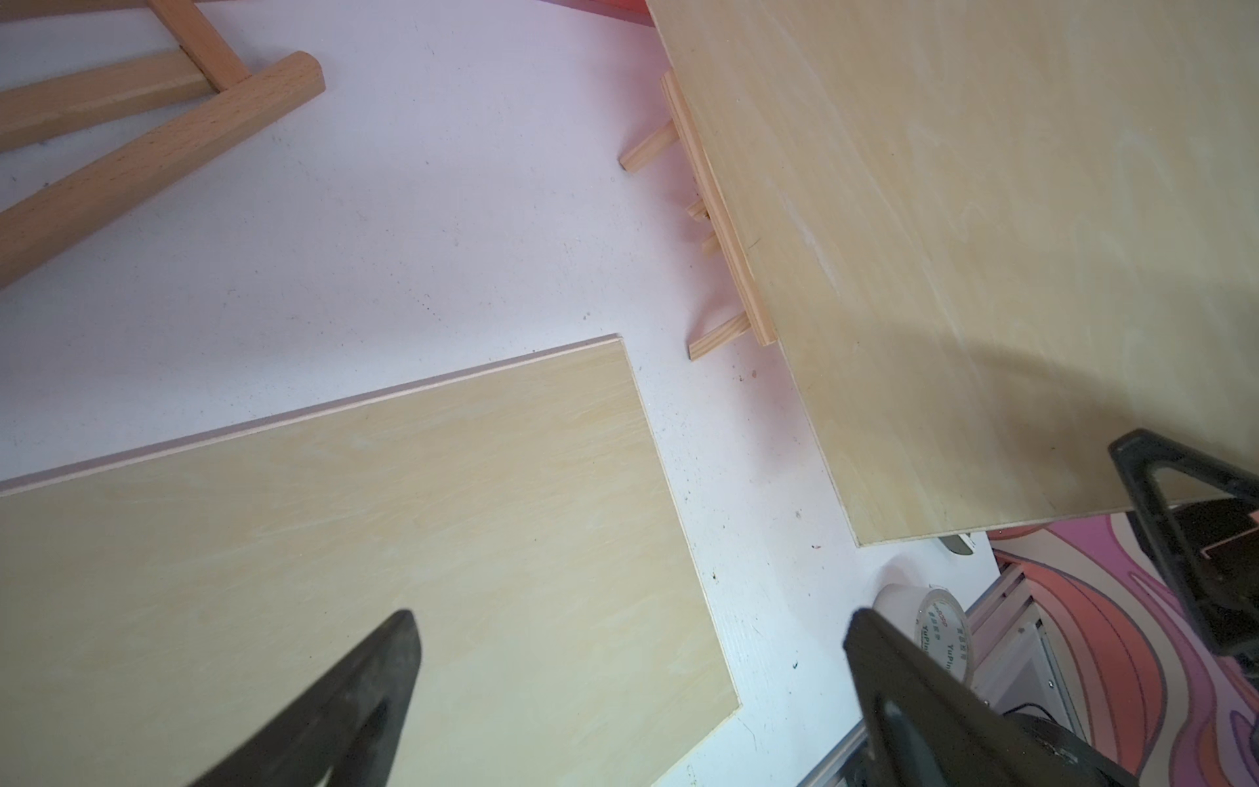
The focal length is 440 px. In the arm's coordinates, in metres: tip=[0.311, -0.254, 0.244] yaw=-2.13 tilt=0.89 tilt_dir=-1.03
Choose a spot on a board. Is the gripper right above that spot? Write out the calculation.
Board: at (203, 564)
Going straight down, the gripper lands at: (462, 567)
Offset right in the image ≈ -0.130 m
Offset up in the image ≈ 0.006 m
Image right, in the arm's axes = (cos(yaw), sin(yaw)) = (cos(-2.13), sin(-2.13)) = (-0.531, -0.848)
Image up, in the arm's axes = (-sin(yaw), cos(yaw)) = (0.848, -0.531)
Move = offset right * image right + offset up * image up = -0.130 * (-0.531, -0.848) + 0.006 * (0.848, -0.531) = (0.074, 0.107) m
Goal = tip + move = (0.311, -0.254) + (0.074, 0.107) = (0.385, -0.147) m
Length of the move = sqrt(0.074^2 + 0.107^2) = 0.130 m
Lined up (within 0.02 m)? 0.130 >= 0.02, so no
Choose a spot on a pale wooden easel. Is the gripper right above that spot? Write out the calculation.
Pale wooden easel: at (754, 321)
Going straight down, the gripper lands at: (462, 567)
Offset right in the image ≈ 0.193 m
Offset up in the image ≈ 0.172 m
Image right, in the arm's axes = (cos(yaw), sin(yaw)) = (cos(-2.13), sin(-2.13)) = (-0.531, -0.848)
Image up, in the arm's axes = (-sin(yaw), cos(yaw)) = (0.848, -0.531)
Move = offset right * image right + offset up * image up = 0.193 * (-0.531, -0.848) + 0.172 * (0.848, -0.531) = (0.043, -0.255) m
Goal = tip + move = (0.311, -0.254) + (0.043, -0.255) = (0.354, -0.509) m
Length of the move = sqrt(0.043^2 + (-0.255)^2) = 0.259 m
Lined up (within 0.02 m)? 0.259 >= 0.02, so no
